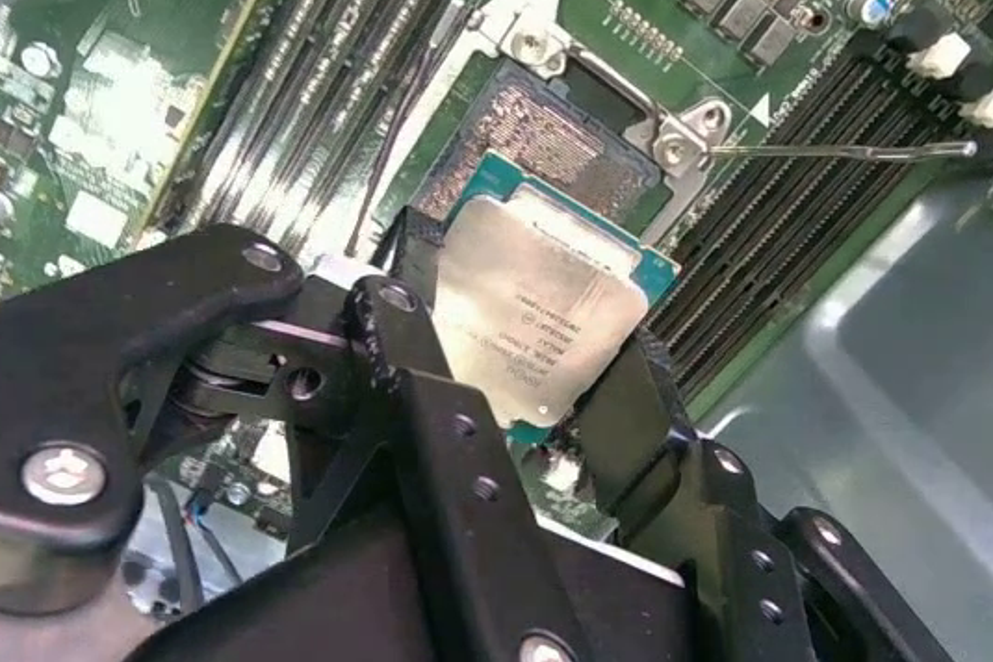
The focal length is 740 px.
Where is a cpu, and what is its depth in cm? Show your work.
Position in the image: (535, 303)
Edges: (438, 249), (612, 359)
Size in the image = sqrt((612 - 438)**2 + (359 - 249)**2) = 206 px
Physical size ~ 4.3 cm
Distance from the camera = focal length * physical size / size in the image = 740 * 4.3 / 206 = 15.4 cm
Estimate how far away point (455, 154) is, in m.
0.193
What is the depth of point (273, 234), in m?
0.203
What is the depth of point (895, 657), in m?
0.097
